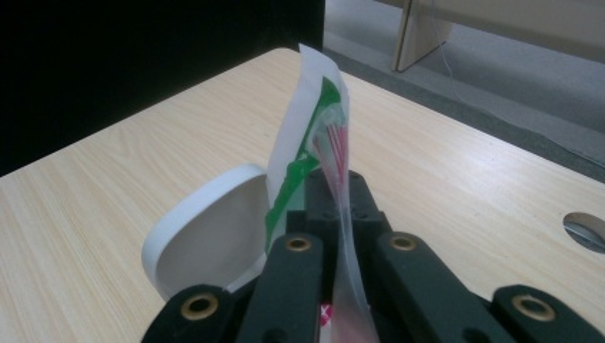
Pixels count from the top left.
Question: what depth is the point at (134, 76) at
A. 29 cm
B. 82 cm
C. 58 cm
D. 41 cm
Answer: C

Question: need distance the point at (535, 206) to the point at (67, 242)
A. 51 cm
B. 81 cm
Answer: A

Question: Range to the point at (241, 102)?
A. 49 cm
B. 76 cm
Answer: A

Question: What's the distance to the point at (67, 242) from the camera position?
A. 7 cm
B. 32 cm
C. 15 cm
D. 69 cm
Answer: B

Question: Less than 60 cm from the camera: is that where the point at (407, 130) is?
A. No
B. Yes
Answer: B

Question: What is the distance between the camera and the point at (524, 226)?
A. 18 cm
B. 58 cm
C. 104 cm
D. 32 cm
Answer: D

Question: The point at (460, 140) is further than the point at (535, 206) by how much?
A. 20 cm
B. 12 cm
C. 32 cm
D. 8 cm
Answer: D

